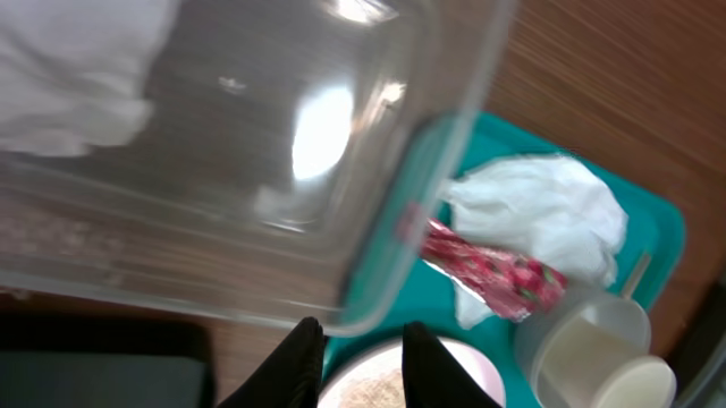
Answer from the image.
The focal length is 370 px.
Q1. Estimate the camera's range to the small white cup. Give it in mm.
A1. 267

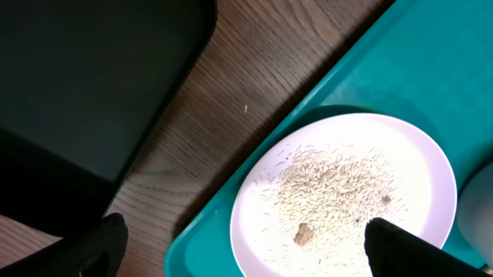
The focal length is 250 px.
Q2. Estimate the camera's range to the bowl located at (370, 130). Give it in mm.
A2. 193

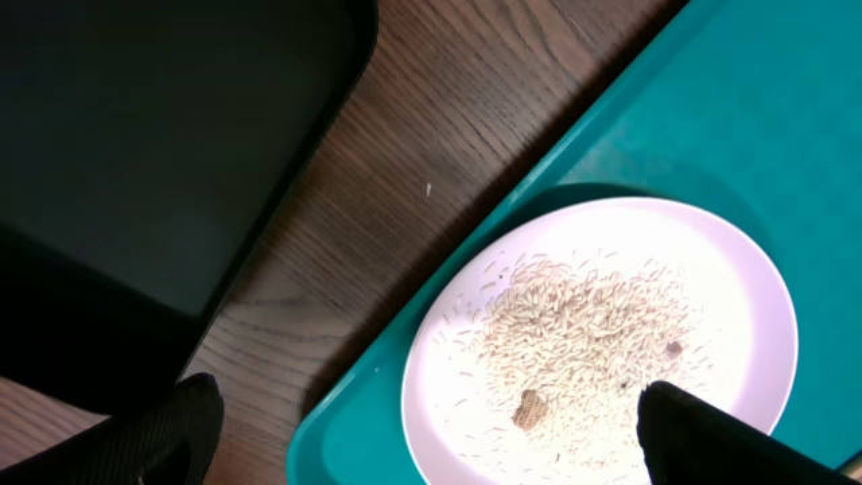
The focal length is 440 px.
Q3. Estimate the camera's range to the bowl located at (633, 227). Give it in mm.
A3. 188

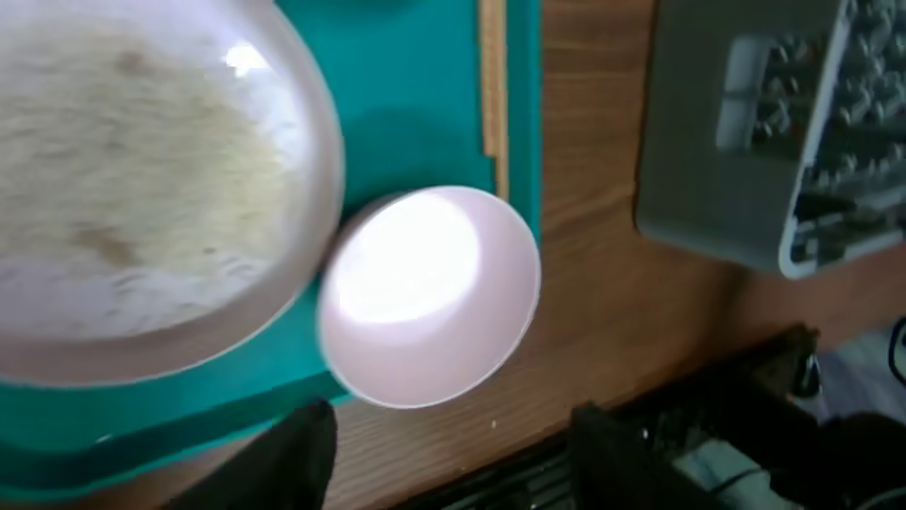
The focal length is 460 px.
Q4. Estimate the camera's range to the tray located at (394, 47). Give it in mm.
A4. 225

